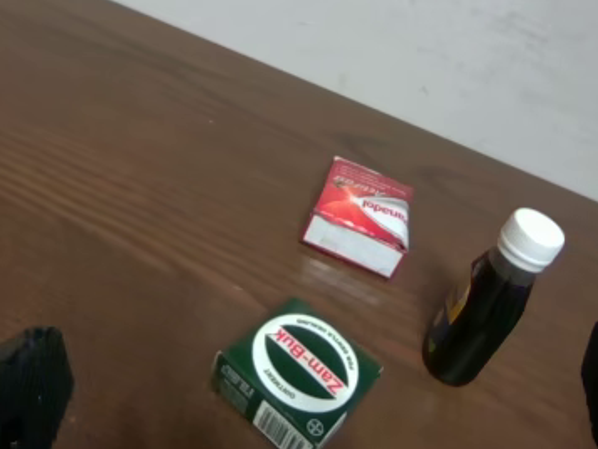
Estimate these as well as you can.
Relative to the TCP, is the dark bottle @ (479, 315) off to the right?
Yes.

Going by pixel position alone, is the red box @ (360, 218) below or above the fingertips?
Above.

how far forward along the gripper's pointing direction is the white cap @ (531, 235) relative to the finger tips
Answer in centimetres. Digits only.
16.1

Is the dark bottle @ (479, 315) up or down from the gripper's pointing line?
down

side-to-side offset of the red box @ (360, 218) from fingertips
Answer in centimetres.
3.1 to the right

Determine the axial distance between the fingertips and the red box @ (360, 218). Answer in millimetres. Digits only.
246

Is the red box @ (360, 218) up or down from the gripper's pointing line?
down

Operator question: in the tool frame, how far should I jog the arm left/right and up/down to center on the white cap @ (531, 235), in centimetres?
11.1 to the right, then 8.5 down

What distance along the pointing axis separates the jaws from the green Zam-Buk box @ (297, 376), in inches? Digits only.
4.5

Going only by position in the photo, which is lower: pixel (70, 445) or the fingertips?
Pixel (70, 445).

